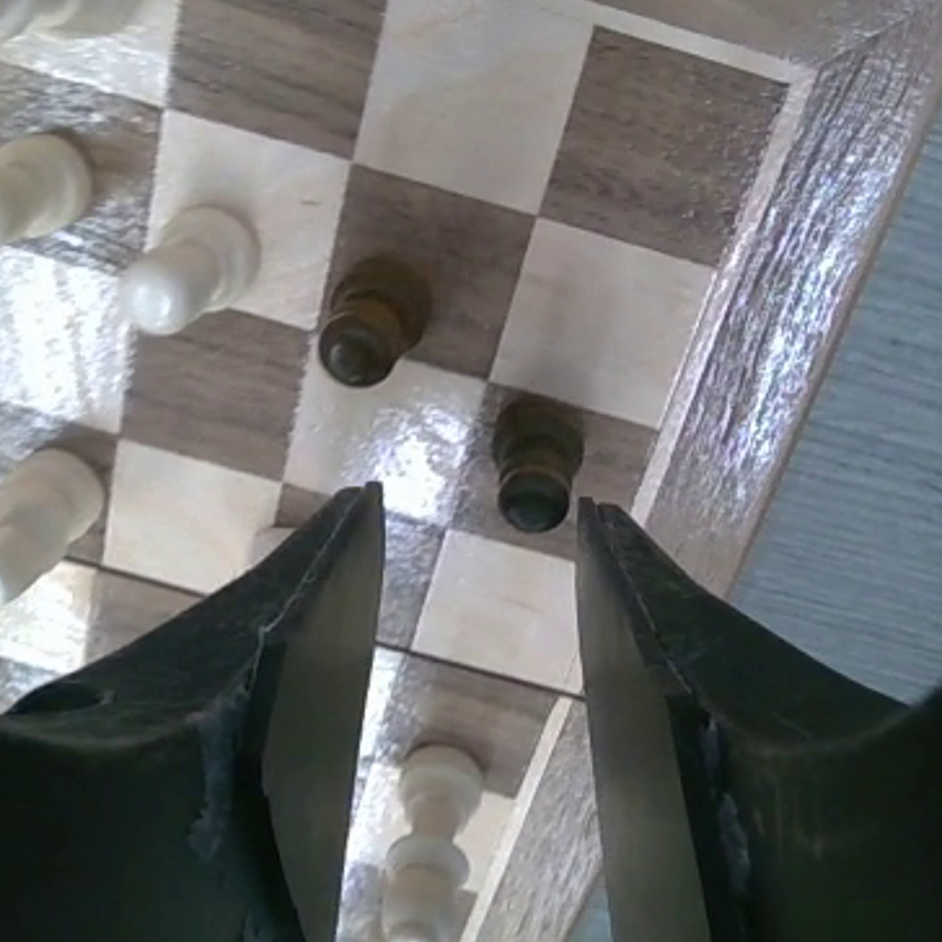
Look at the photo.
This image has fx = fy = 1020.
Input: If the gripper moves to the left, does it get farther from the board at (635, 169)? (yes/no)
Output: Yes.
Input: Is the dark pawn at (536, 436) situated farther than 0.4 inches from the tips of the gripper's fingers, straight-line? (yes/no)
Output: Yes.
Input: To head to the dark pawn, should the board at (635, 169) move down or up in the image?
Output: down
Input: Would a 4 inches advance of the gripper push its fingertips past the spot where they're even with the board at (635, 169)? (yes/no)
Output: Yes.
